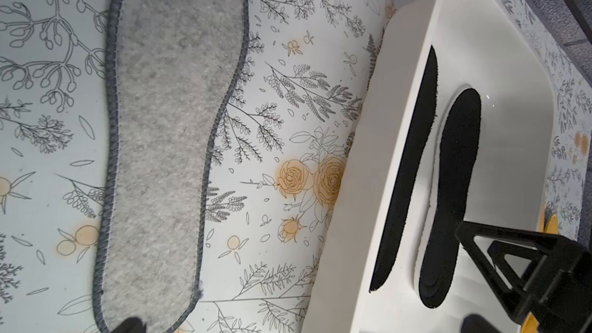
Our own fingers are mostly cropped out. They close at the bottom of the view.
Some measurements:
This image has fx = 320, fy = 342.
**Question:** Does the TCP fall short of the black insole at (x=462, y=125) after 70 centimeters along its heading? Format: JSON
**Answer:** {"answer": false}

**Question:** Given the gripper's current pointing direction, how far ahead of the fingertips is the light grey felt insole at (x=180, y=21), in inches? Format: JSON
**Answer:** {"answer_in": 6.3}

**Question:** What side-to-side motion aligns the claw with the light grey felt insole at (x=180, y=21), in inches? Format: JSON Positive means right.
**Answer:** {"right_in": -3.0}

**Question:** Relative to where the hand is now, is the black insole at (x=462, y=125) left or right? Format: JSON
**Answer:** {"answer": "right"}

